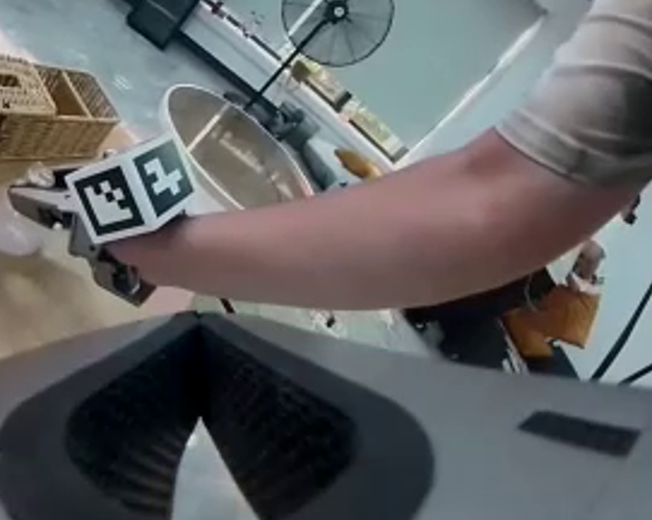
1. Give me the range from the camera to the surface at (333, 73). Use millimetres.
Roughly 3272 millimetres.
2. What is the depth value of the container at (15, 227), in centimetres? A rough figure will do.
Roughly 32 centimetres from the viewpoint.
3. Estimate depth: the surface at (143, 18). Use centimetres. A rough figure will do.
That's 201 centimetres.
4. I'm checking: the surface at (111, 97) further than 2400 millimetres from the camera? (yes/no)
no
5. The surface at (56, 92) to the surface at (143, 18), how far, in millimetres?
About 2314 millimetres, straight-line.
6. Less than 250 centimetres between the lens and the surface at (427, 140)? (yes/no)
no
